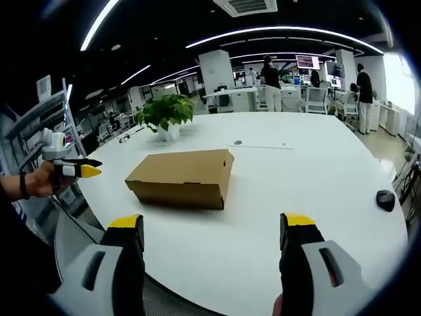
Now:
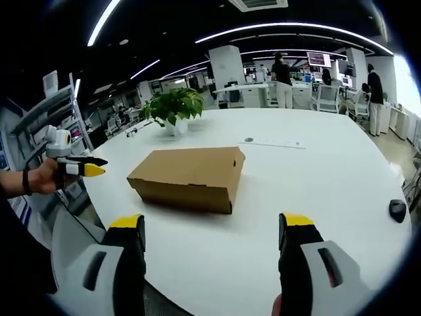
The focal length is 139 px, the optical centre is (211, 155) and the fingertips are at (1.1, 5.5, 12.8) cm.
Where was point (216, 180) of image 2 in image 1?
[209, 179]
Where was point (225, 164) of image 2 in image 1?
[216, 165]
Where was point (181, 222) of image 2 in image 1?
[177, 219]
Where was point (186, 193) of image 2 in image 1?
[182, 191]
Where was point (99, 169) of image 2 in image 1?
[95, 170]
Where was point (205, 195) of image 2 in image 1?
[199, 193]
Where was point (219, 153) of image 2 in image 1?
[210, 155]
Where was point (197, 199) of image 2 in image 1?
[192, 197]
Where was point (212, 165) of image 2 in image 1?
[204, 166]
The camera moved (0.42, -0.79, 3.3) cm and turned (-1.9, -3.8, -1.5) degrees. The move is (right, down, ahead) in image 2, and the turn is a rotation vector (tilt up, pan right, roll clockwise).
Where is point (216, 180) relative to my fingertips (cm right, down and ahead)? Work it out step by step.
Match in image 1: (209, 179)
Lens distortion: small
Corrected for the turn = (209, 179) rotated by (1.9, 3.8, 1.5) degrees = (218, 174)
Shift in y = 174 - 180 = -6 px, too small to triangulate
Estimated depth ≈ 26.7 cm
Right of the camera ≈ 1.1 cm
Down from the camera ≈ 4.9 cm
From the fingertips = (right, down, depth) - fingertips = (1.1, 4.9, 26.7) - (1.1, 5.5, 12.8) = (0.0, -0.6, 13.9) cm
Between the fingers? no
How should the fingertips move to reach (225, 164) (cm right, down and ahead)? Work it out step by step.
Match in image 1: (216, 165)
Lens distortion: small
Corrected for the turn = (216, 165) rotated by (1.9, 3.8, 1.5) degrees = (225, 161)
Shift in y = 161 - 164 = -3 px, too small to triangulate
Estimated depth ≈ 30.8 cm
Right of the camera = (x - centre x) × depth / focal length = (225 - 211) × 30.8 / 139 = 3.1 cm
Down from the camera = (y - centre y) × depth / focal length = (164 - 155) × 30.8 / 139 = 2.0 cm
From the fingertips = (right, down, depth) - fingertips = (3.1, 2.0, 30.8) - (1.1, 5.5, 12.8) = (2.0, -3.5, 18.0) cm
Between the fingers? no
